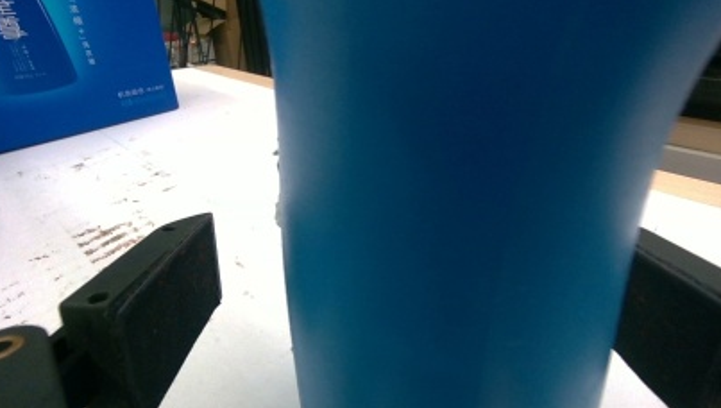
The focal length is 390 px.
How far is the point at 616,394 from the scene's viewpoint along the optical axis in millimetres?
137

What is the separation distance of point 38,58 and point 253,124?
188 millimetres

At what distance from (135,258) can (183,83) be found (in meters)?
0.56

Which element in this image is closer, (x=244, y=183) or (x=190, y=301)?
(x=190, y=301)

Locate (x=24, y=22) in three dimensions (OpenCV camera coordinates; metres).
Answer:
(-0.280, -0.151, 0.320)

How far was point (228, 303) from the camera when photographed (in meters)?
0.18

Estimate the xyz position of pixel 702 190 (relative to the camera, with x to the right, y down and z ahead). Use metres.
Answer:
(0.236, -0.009, 0.270)

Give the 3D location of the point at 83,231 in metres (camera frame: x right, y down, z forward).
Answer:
(-0.168, 0.017, 0.231)

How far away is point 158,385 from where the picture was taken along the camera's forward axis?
6.9 cm

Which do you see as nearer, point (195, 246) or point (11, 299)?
point (195, 246)

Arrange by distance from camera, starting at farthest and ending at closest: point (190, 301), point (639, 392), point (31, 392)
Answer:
point (639, 392) → point (190, 301) → point (31, 392)

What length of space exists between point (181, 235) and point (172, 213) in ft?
0.60

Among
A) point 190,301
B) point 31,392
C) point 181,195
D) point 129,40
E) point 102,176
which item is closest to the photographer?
point 31,392

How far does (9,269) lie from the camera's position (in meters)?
0.20

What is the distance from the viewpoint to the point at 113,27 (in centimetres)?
36.7

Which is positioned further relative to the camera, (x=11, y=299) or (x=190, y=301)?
(x=11, y=299)

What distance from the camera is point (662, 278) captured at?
0.07 m

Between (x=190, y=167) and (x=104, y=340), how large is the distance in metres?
0.27

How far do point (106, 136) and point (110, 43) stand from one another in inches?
3.53

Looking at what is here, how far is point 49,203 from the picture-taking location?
26.2cm

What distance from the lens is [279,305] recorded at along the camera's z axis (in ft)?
0.58

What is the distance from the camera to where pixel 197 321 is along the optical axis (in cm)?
8.5

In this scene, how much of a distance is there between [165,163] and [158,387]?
281 millimetres
